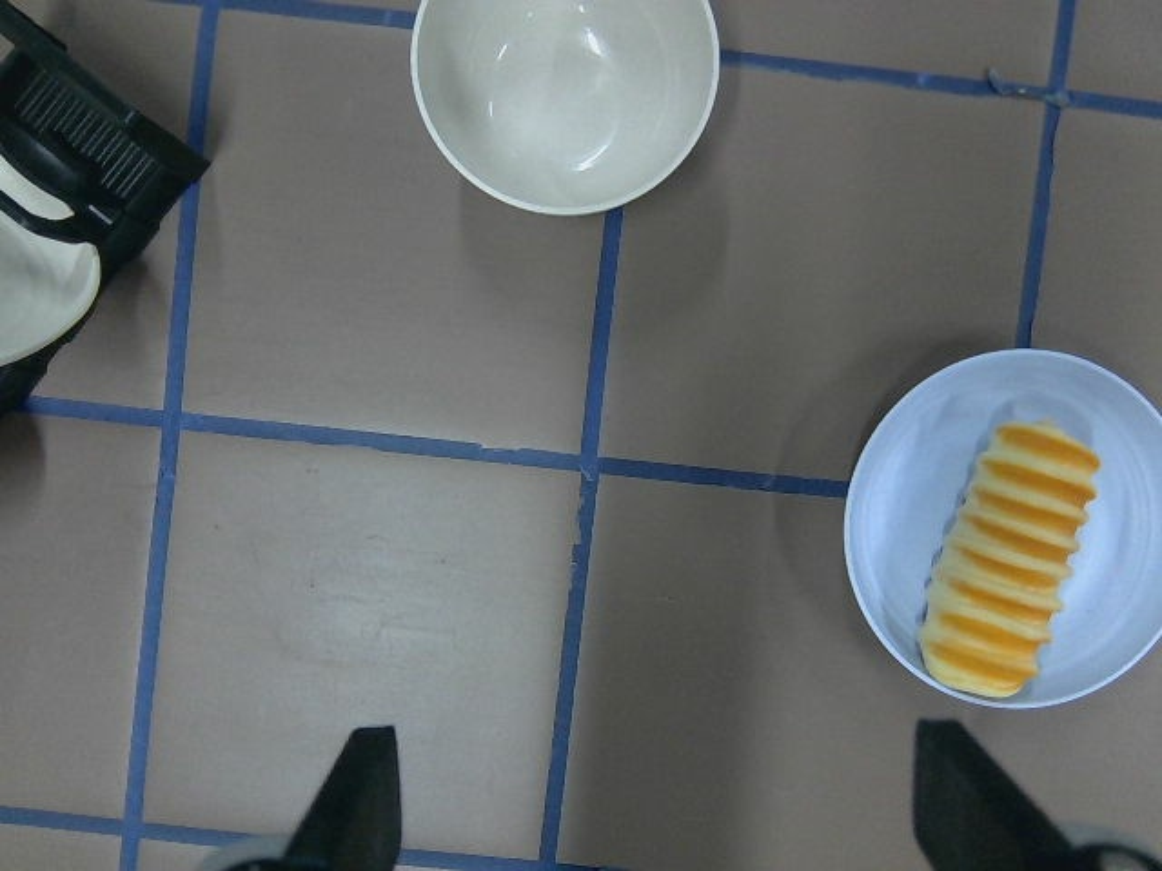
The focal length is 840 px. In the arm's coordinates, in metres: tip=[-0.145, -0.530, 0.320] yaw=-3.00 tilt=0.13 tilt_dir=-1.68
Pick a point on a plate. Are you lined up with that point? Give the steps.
Plate: at (914, 470)
Spot straight below the gripper: (595, 546)
Gap right in the image ≈ 0.184 m
Gap up in the image ≈ 0.039 m
Image right, in the arm's axes = (cos(yaw), sin(yaw)) = (cos(-3.00), sin(-3.00)) = (-0.990, -0.141)
Image up, in the arm's axes = (-sin(yaw), cos(yaw)) = (0.141, -0.990)
Move = gap right * image right + gap up * image up = 0.184 * (-0.990, -0.141) + 0.039 * (0.141, -0.990) = (-0.177, -0.065) m
New position = tip + move = (-0.145, -0.530) + (-0.177, -0.065) = (-0.322, -0.595) m
Distance to move = sqrt((-0.177)^2 + (-0.065)^2) = 0.189 m
Lined up (within 0.02 m)? 0.189 >= 0.02, so no
